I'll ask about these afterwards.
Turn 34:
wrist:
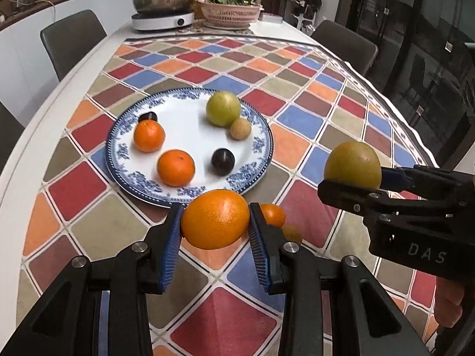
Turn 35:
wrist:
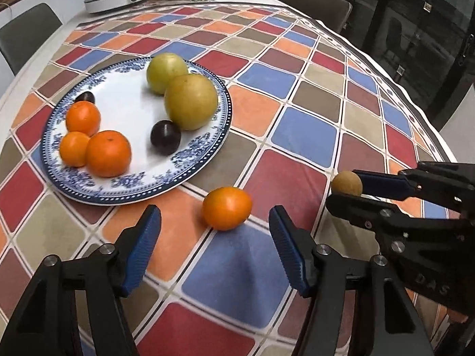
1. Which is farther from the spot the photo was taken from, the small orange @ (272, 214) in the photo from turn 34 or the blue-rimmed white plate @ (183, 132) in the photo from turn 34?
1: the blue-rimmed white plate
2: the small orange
1
